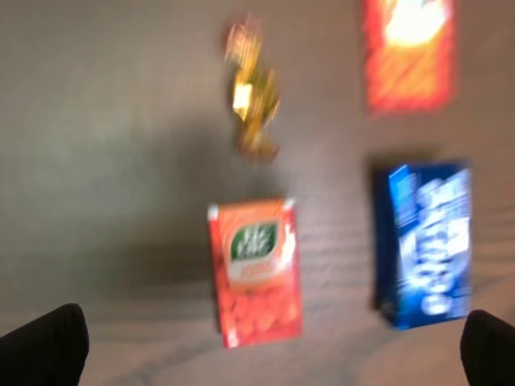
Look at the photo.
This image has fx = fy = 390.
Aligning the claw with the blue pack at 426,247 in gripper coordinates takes 0.07 metres right and 0.03 metres down.
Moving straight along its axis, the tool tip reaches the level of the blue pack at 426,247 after 0.08 metres.
